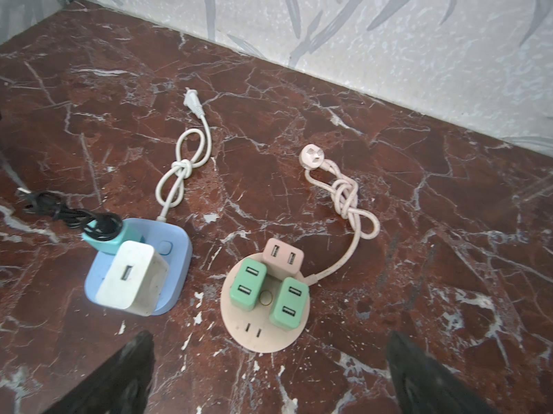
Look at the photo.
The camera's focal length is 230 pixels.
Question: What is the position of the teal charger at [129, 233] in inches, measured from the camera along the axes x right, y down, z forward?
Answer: -5.7, 1.0, 9.6

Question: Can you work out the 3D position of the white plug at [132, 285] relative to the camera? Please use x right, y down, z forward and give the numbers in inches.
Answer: -4.7, 2.5, 8.1

